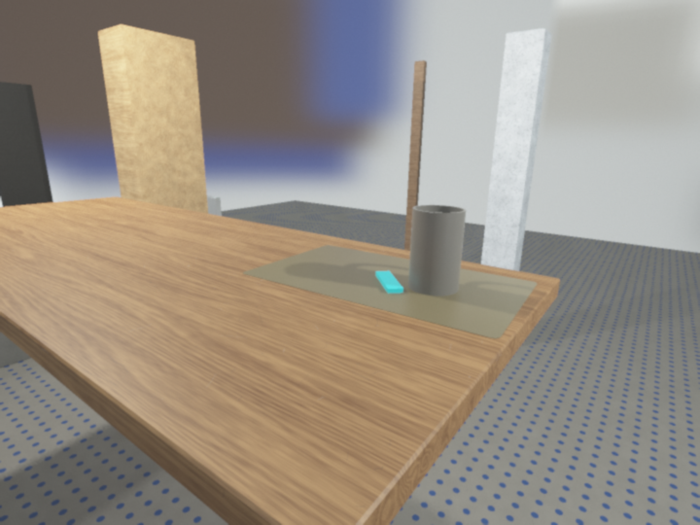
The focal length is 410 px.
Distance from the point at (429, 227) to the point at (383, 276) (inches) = 4.2
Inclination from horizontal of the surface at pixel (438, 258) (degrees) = 90
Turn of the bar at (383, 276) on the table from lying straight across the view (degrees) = 81
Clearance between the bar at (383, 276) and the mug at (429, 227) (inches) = 0.5
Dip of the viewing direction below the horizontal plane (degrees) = 16
